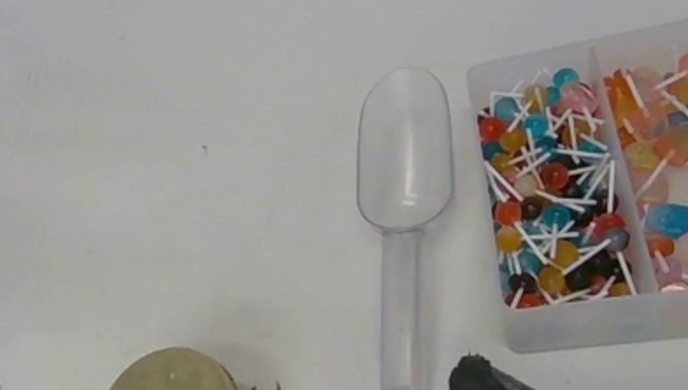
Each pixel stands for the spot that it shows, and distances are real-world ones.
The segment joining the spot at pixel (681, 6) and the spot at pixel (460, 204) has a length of 198 millimetres.
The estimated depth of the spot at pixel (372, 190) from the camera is 526 millimetres.
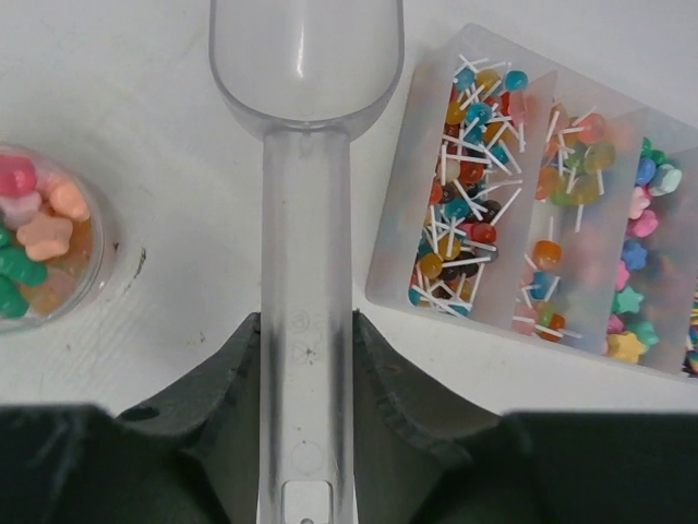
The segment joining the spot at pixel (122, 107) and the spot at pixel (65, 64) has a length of 37 millimetres.
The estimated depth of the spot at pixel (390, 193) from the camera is 311 millimetres.
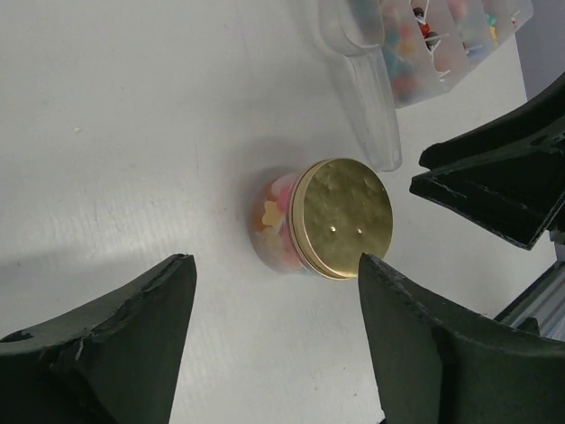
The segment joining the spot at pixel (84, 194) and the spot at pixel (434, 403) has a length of 222 millimetres.
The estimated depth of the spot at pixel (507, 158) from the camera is 222 millimetres.
